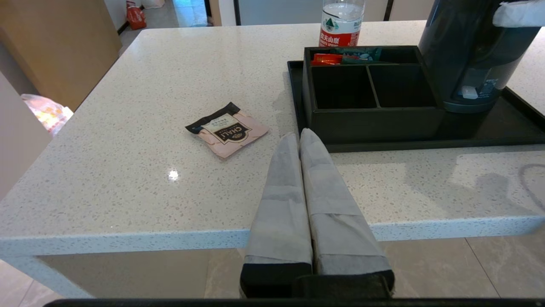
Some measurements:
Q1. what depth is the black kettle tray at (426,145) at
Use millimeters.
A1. That's 346 mm.

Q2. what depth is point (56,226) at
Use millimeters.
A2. That's 304 mm.

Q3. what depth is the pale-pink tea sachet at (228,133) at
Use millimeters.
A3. That's 390 mm.

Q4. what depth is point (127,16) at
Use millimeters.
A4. That's 2765 mm.

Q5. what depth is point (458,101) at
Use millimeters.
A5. That's 387 mm.

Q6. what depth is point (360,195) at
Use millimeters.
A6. That's 321 mm.

